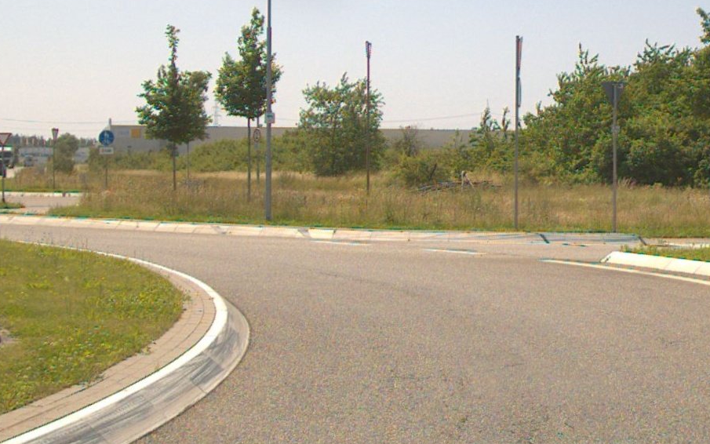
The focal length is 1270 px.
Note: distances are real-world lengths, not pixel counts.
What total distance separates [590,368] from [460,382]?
1139 millimetres

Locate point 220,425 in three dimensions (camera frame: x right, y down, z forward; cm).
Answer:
(-75, 109, 735)

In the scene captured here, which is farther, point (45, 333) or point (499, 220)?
point (499, 220)

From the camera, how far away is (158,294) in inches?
461

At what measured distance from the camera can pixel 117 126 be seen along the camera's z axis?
51.4 metres

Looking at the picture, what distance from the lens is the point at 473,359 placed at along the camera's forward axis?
9.61 m

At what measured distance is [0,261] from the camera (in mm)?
14636

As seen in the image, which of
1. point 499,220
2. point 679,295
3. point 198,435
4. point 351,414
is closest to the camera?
point 198,435

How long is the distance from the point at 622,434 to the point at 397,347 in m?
3.50

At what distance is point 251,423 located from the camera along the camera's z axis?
24.6 feet

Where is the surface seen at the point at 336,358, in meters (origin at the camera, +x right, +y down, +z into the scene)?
(-0.13, 0.99, 9.82)

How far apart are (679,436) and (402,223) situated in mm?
23406

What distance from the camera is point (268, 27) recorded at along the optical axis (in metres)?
30.8

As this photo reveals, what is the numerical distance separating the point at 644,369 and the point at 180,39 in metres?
36.4

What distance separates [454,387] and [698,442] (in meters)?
2.10

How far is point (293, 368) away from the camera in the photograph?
930 cm

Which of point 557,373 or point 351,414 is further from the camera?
point 557,373

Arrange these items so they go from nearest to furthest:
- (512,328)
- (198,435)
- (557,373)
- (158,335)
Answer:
(198,435)
(557,373)
(158,335)
(512,328)

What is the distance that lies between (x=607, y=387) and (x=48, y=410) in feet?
12.1

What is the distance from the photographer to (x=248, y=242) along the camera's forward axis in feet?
76.6

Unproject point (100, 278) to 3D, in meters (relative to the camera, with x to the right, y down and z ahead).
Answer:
(-2.55, 0.53, 13.31)

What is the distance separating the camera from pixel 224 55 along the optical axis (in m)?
35.3

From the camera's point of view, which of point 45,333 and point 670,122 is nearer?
point 45,333
